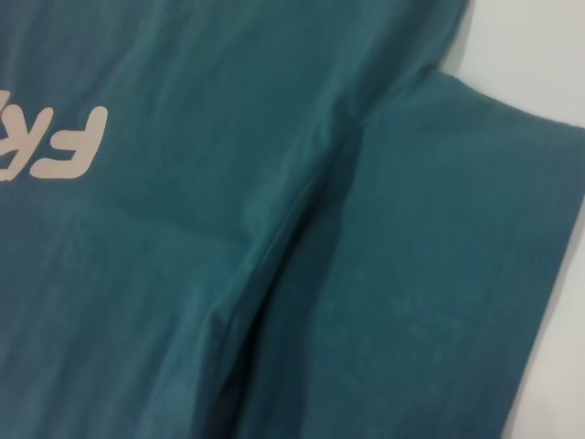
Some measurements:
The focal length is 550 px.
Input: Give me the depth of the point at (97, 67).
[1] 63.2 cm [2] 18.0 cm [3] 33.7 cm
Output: 3
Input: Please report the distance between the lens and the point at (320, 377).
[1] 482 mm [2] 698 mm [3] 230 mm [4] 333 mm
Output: 3
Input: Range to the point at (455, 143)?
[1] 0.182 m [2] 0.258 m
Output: 2
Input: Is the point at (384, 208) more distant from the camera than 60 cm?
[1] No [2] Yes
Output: 1
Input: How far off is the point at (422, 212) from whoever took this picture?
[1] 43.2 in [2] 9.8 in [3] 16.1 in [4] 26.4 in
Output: 2
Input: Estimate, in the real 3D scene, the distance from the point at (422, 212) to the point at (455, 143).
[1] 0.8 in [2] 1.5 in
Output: 2
